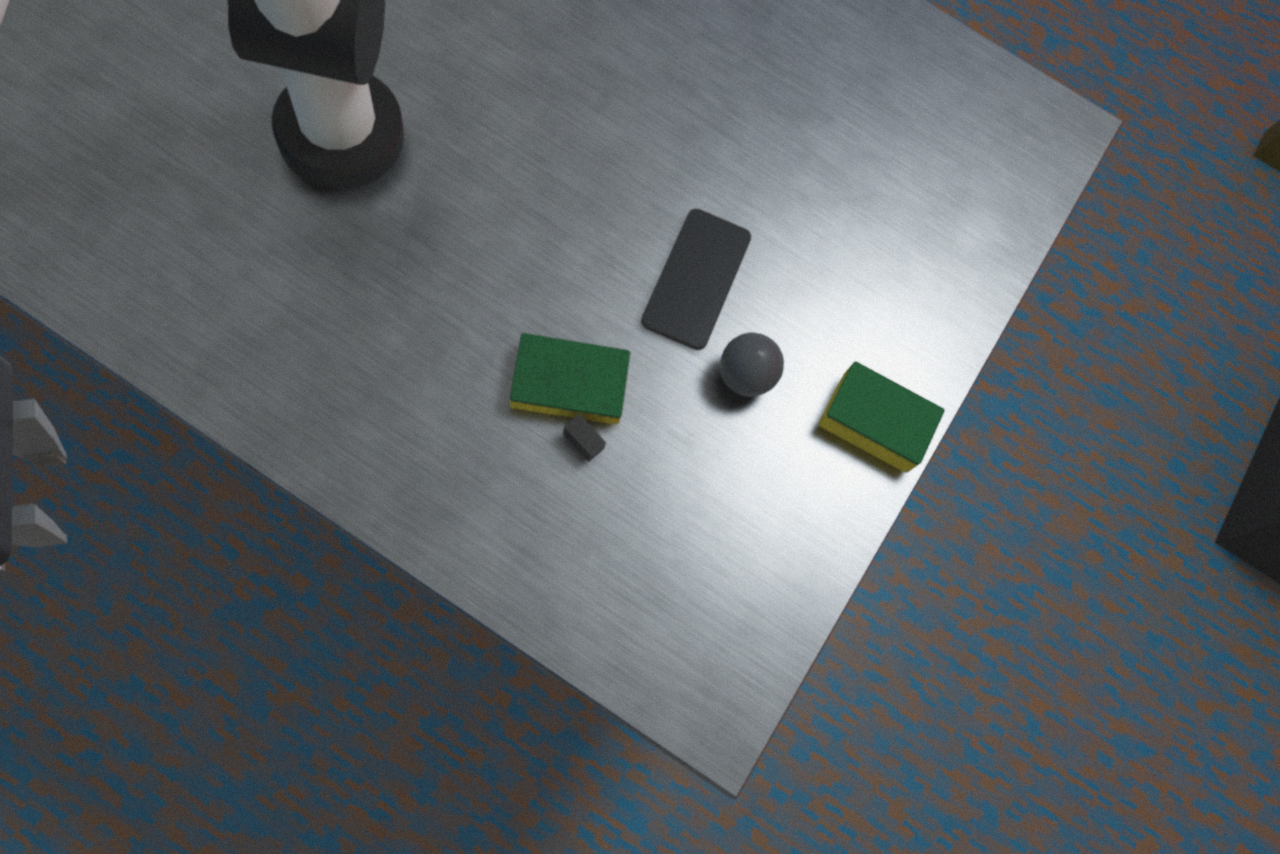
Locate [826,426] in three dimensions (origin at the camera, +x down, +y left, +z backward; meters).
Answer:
(-0.001, -0.195, -1.095)

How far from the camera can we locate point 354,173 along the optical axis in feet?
3.584

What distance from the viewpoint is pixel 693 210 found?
115.5 cm

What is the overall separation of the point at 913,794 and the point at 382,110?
4.628ft

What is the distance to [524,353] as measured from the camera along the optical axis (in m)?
1.060

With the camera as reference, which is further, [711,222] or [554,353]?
[711,222]

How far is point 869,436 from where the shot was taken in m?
1.067

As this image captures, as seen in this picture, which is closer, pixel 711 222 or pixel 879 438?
pixel 879 438

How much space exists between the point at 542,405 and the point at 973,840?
1246 millimetres

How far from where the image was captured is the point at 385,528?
1016 millimetres

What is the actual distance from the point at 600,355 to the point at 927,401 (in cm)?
34.3

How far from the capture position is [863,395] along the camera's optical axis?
1.080 meters

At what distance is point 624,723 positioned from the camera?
3.259ft

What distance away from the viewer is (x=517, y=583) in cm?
101.6

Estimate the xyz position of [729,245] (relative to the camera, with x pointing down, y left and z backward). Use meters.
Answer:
(-0.199, -0.098, -1.147)

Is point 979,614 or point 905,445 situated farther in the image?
point 979,614

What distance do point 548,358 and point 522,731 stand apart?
0.918 metres

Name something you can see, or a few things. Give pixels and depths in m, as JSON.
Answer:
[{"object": "sponge", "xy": [882, 417], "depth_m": 1.075}, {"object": "ball", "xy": [752, 364], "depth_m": 1.047}]
